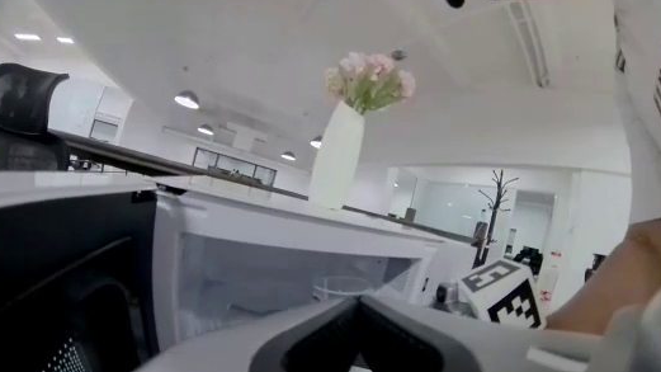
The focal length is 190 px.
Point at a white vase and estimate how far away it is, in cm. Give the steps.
Location: (341, 141)
Edges: (319, 150), (357, 161)
Size in the image = sqrt((357 - 319)^2 + (161 - 150)^2) = 40 px
Real size: about 6.6 cm
Depth = focal length * real size / size in the image = 190 * 6.6 / 40 = 31.4 cm
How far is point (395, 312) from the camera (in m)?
0.086
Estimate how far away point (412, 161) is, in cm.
364.8
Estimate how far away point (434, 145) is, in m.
3.293
